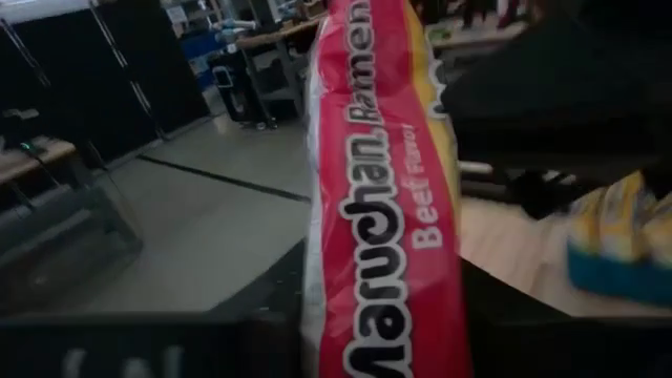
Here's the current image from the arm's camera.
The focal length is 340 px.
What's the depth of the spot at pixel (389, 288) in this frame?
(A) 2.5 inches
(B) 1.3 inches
(A) 2.5 inches

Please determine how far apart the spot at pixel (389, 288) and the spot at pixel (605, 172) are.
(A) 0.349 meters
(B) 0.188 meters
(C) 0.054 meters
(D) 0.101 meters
(D) 0.101 meters

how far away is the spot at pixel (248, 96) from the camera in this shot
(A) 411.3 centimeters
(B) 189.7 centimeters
(A) 411.3 centimeters

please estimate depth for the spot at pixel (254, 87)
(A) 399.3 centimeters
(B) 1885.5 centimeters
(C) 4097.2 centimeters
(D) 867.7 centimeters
(A) 399.3 centimeters

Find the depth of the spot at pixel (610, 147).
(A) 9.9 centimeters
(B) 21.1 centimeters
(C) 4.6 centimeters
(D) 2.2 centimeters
(A) 9.9 centimeters

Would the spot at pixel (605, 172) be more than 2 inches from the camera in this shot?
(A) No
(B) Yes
(B) Yes

